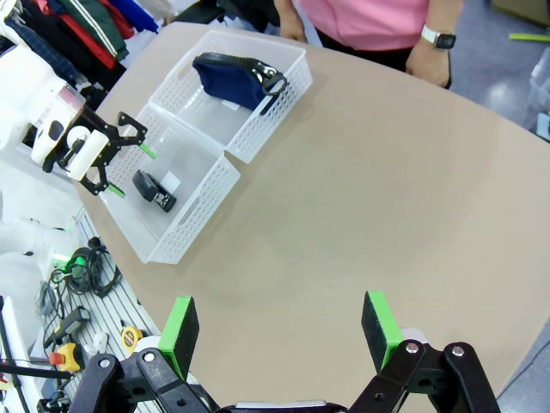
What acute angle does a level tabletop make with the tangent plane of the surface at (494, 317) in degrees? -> 0°
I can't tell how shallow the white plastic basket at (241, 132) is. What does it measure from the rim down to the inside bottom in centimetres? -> 7.3 cm
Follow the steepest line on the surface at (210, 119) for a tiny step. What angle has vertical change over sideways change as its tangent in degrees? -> 1°
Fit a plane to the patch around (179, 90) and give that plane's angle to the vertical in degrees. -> 11°
